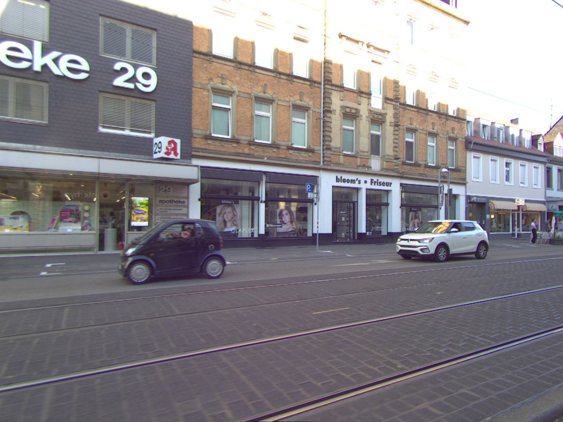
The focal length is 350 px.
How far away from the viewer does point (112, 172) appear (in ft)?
43.0

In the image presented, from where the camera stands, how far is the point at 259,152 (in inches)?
708

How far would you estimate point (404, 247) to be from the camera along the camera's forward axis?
45.3 ft

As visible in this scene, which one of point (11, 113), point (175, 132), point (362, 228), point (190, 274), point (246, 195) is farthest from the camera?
point (362, 228)

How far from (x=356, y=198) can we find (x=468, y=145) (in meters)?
11.7

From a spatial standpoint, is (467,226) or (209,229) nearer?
(209,229)

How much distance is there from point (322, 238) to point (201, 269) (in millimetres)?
11456

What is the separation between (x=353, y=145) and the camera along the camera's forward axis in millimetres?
21105

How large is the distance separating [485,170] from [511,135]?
23.1ft

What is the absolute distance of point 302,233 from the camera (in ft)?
63.7

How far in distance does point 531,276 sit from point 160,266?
29.7 ft

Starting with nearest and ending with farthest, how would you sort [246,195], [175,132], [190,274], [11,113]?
[190,274] → [11,113] → [175,132] → [246,195]

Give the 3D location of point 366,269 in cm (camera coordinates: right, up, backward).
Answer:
(231, -155, -945)

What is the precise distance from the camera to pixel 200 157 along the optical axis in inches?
647

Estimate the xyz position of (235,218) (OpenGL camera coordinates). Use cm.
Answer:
(-237, -40, -1784)

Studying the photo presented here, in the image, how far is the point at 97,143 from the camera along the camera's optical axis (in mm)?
14224

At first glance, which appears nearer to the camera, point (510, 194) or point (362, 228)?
point (362, 228)

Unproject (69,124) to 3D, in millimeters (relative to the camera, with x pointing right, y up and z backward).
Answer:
(-8383, 3292, -13749)

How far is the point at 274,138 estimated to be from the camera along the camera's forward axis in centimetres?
1853

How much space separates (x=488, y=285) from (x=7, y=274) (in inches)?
474

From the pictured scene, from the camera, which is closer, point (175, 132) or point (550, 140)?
point (175, 132)

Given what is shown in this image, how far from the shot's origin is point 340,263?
11.5 meters

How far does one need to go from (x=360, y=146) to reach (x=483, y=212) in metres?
13.9
